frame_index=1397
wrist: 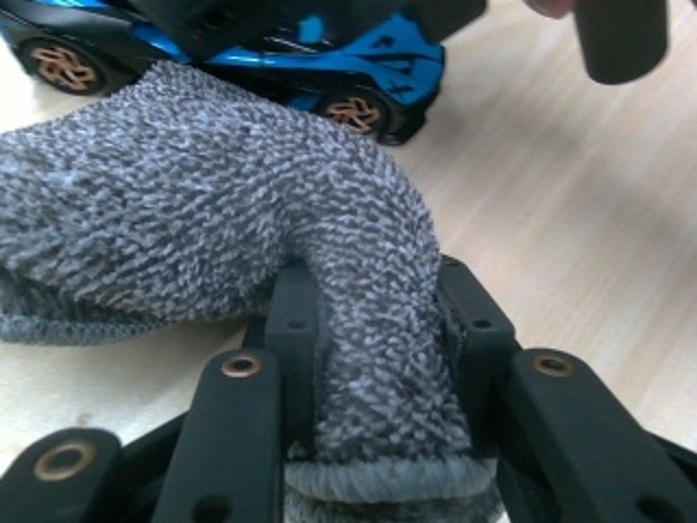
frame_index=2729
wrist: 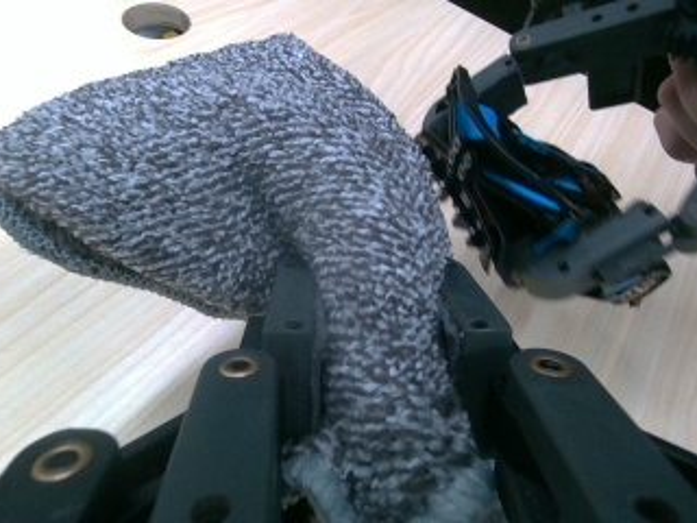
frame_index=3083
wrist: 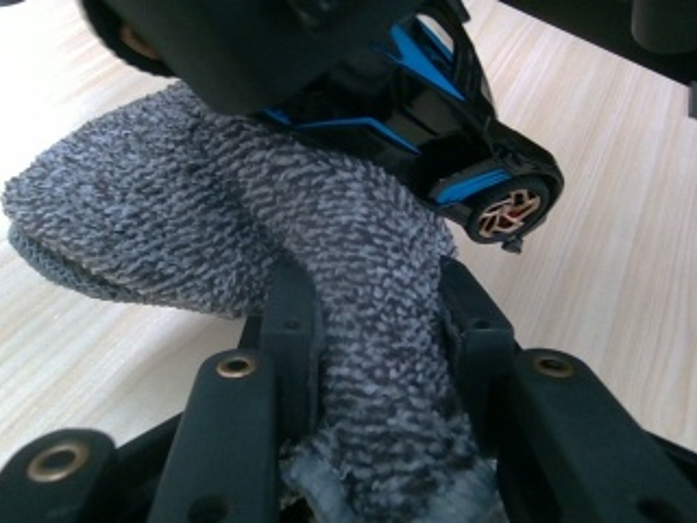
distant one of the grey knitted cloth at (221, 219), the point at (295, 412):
The grey knitted cloth at (221, 219).
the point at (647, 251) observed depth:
27cm.
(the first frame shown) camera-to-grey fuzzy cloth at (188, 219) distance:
8cm.
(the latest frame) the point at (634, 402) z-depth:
21cm.
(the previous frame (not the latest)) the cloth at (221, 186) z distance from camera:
10cm.
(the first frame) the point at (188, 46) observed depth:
12cm.
